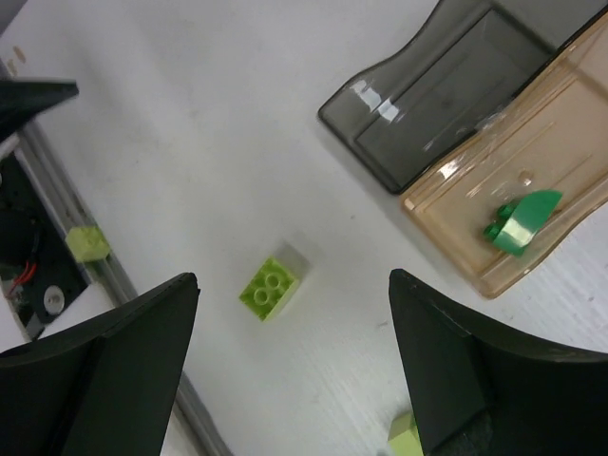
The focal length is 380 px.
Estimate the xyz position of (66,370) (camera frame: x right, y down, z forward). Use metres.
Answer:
(-0.044, 0.026, 0.068)

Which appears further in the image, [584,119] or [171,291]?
[584,119]

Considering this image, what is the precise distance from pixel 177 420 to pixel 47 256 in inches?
9.05

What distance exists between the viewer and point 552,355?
64 mm

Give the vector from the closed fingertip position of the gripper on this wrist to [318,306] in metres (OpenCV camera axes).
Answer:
(0.016, 0.044, 0.164)

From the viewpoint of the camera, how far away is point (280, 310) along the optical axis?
12.64 inches

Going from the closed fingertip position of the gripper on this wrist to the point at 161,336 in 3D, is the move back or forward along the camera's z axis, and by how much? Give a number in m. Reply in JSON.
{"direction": "back", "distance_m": 0.038}

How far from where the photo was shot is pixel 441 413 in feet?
0.31

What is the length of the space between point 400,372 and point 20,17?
57.7 cm

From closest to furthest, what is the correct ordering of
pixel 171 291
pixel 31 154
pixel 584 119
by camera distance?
1. pixel 171 291
2. pixel 584 119
3. pixel 31 154

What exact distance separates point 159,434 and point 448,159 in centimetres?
20.2

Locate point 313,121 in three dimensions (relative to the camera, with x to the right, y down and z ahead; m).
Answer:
(0.007, -0.094, 0.321)

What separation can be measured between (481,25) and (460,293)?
7.94 inches

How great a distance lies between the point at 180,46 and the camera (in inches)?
14.58

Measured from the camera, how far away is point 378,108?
30.2cm

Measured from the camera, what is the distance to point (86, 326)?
0.302 feet

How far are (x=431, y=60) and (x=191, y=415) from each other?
1.221 feet

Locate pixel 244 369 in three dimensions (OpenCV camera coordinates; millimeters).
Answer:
(-54, 123, 333)

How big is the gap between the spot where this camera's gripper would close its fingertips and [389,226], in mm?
165

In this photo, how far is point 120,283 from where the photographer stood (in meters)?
0.38

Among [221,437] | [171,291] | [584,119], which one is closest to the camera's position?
[171,291]

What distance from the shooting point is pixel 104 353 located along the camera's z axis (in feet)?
0.26

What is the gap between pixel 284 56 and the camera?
33.3 centimetres

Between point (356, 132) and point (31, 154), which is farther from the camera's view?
point (31, 154)

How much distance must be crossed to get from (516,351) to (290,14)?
34.4 cm

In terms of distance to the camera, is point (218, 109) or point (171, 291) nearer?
point (171, 291)

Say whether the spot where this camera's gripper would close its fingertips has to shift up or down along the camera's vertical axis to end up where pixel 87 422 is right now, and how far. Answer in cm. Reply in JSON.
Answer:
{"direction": "down", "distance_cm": 1.9}
